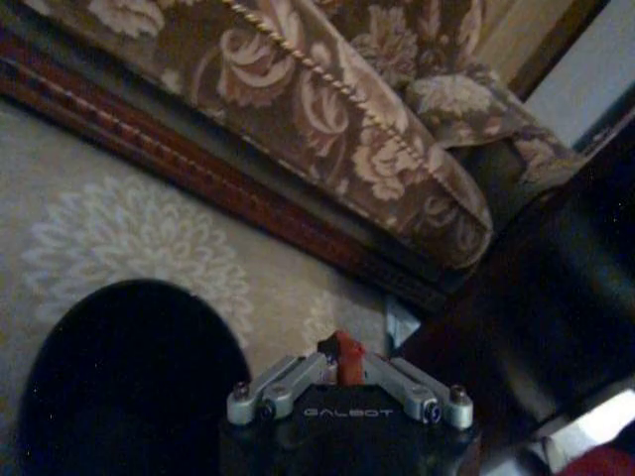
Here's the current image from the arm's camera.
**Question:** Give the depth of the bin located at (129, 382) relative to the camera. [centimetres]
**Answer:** 46 centimetres.

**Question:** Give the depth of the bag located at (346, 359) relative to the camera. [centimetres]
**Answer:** 18 centimetres.

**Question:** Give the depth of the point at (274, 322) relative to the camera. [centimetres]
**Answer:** 85 centimetres.

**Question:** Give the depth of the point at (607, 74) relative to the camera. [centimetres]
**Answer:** 199 centimetres.

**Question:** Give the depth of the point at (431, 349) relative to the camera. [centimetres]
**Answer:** 68 centimetres.

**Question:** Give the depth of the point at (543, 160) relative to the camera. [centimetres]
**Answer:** 108 centimetres.

